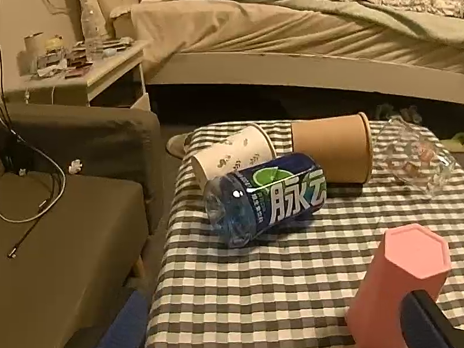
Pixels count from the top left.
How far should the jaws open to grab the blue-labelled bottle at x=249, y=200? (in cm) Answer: About 6.0 centimetres
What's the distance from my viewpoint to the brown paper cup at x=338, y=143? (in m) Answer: About 0.390 metres
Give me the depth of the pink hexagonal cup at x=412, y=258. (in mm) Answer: About 218 millimetres
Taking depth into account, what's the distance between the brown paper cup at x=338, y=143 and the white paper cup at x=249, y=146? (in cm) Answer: About 10.0 centimetres
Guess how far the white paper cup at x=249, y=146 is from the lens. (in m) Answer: About 0.387 metres
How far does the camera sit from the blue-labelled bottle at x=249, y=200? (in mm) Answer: About 316 millimetres
